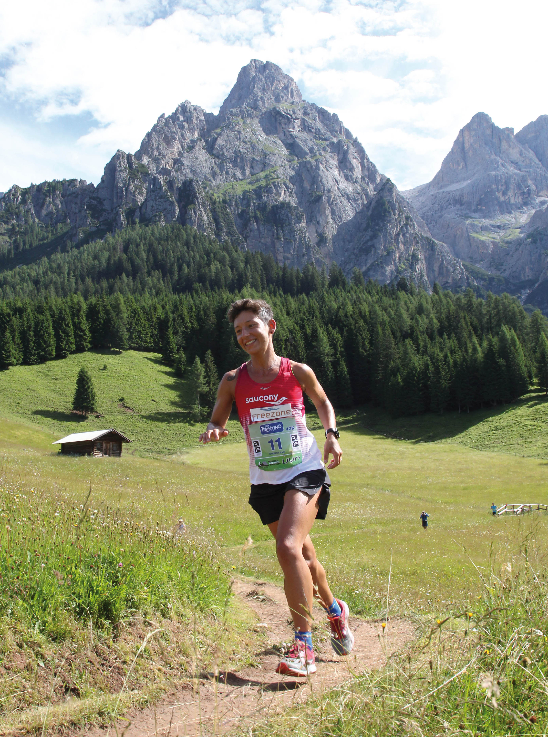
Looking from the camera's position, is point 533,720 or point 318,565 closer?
point 533,720

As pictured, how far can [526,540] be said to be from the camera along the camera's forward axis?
4262 mm

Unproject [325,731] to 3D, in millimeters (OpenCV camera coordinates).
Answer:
(258, 1820, 2266)

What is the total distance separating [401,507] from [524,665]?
28.5 meters

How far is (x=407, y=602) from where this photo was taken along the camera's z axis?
21.8ft

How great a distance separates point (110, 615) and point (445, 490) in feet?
127

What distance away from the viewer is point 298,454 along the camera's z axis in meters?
4.62

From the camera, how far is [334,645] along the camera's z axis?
447 centimetres

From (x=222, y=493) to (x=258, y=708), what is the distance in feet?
81.6

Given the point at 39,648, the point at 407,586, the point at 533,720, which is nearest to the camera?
the point at 533,720

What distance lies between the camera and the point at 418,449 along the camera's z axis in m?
60.5

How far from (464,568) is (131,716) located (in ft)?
29.3

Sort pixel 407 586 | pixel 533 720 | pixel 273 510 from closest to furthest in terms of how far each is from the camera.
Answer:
pixel 533 720
pixel 273 510
pixel 407 586

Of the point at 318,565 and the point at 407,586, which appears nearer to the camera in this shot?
the point at 318,565

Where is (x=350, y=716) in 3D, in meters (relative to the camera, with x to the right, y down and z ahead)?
(0.38, 1.74, 2.26)

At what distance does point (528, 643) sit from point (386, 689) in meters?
0.88

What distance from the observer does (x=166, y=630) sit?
4328 mm

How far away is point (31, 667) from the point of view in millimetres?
3562

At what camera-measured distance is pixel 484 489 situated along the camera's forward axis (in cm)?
3844

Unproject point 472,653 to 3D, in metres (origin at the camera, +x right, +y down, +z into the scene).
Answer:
(1.29, 1.85, 2.93)

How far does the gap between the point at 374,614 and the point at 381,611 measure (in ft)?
0.49

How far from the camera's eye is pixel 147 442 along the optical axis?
64.7 m

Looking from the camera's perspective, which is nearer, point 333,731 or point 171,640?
point 333,731
